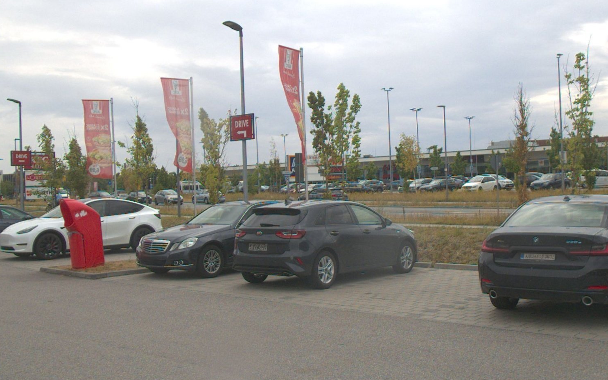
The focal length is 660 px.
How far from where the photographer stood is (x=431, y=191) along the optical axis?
61507 mm

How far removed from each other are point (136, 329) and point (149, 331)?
258 millimetres

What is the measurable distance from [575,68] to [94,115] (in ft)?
82.7

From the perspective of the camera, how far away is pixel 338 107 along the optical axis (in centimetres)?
2113

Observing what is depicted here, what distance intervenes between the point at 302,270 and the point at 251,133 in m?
7.57

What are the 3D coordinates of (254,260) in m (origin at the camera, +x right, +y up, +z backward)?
(-0.83, -1.14, -11.24)

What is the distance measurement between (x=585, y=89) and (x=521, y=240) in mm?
10027

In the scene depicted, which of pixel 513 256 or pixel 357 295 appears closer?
pixel 513 256

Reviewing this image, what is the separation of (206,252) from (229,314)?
13.9 feet

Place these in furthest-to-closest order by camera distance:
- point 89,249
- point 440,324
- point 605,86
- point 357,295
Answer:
point 605,86 → point 89,249 → point 357,295 → point 440,324

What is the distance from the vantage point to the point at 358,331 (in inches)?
297

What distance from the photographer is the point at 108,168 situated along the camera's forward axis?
35.0 m

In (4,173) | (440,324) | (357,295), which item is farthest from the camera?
(4,173)

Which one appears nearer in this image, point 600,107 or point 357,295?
point 357,295

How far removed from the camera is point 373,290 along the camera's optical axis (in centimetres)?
1086

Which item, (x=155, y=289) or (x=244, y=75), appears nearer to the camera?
(x=155, y=289)

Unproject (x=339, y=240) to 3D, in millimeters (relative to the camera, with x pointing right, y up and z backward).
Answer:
(609, -840, -11484)

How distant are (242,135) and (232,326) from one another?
10.4m

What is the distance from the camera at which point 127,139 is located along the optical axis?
31.1 meters

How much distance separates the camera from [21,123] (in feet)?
100

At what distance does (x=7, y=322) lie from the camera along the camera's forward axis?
892 cm

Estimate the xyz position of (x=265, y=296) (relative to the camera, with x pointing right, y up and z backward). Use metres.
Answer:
(-0.61, -1.62, -10.60)

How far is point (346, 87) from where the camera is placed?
20.7 meters
